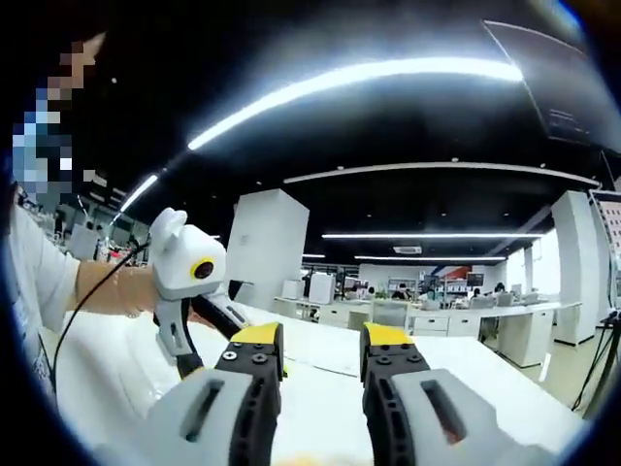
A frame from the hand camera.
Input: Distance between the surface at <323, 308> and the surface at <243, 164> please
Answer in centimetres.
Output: about 247.7 centimetres
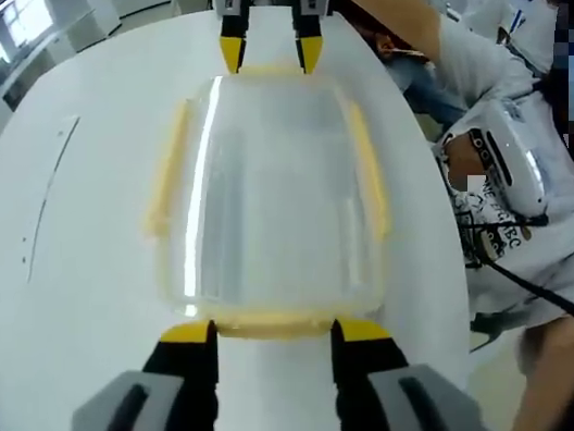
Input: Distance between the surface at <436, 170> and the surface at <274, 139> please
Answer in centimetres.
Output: about 20.9 centimetres
